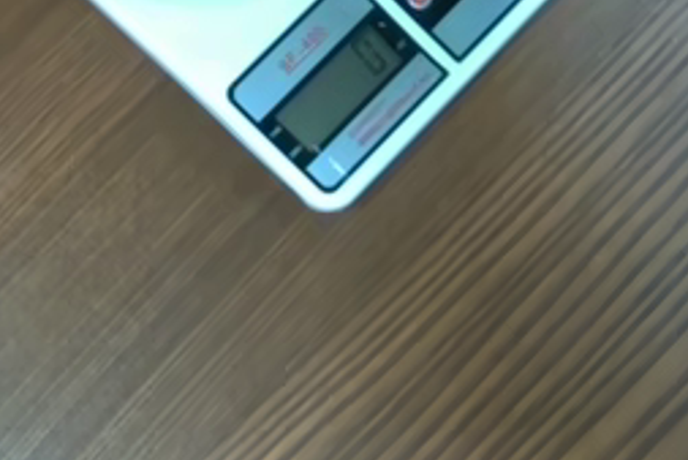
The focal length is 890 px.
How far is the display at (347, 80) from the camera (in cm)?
34.1
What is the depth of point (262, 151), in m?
0.328
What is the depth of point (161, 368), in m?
0.338
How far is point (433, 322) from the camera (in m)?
0.344
